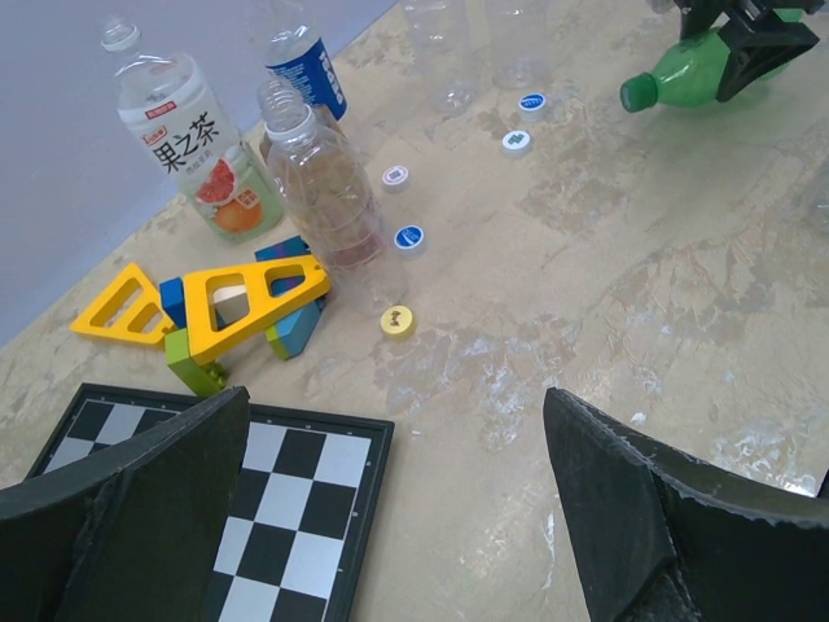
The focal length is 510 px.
<question>The bottle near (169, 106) is the target. Which way does the white cap near (516, 143) have to move in the image to reach it, right or left?</question>
<answer>Left</answer>
<question>To reach where the chessboard near (292, 550) sits, must the white cap near (516, 143) move closer to the camera or farther from the camera?</question>
<answer>Closer</answer>
<question>Answer right or left: where is the white cap near (516, 143) relative to the chessboard near (292, 550) in the photo?</question>
<answer>Right</answer>
<question>Up or down: where is the white cap near (516, 143) in the image relative to the yellow cap near (398, 320)?</question>
<answer>Up</answer>
<question>Tell me if the chessboard near (292, 550) is up or down from the bottle in this photo.</question>
<answer>Down</answer>
<question>If the bottle stays put, which way does the yellow cap near (398, 320) go to reach it, right or left?</question>
<answer>Left</answer>
<question>In terms of width, is the yellow cap near (398, 320) smaller than 0.014 m?</question>
<answer>Nope</answer>
